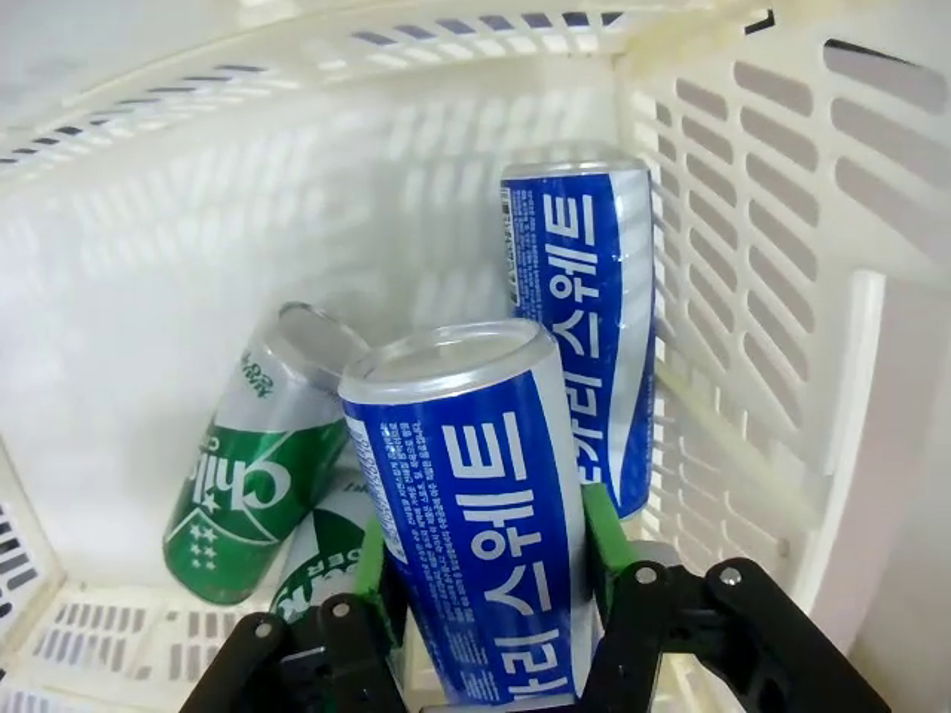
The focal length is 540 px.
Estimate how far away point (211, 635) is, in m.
0.230
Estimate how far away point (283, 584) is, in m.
0.182
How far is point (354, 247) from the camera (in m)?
0.208
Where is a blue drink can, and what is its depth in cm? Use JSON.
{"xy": [468, 492], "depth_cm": 11.3}
